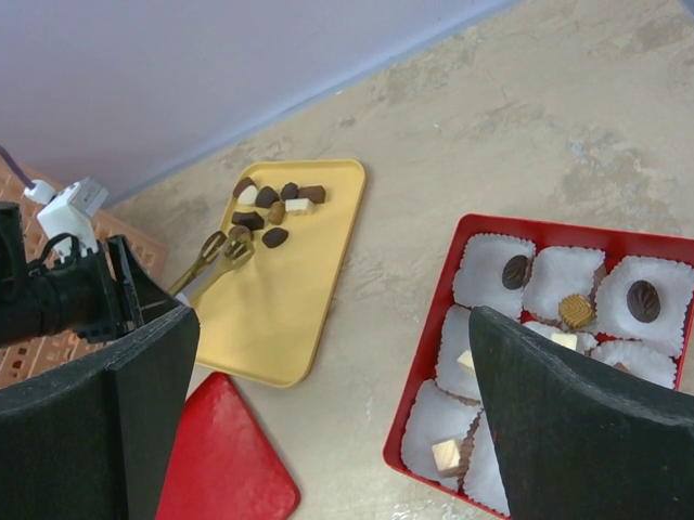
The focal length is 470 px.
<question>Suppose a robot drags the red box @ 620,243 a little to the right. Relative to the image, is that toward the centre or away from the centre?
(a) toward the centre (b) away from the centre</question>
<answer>b</answer>
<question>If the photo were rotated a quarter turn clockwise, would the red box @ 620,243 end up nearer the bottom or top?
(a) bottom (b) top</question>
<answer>a</answer>
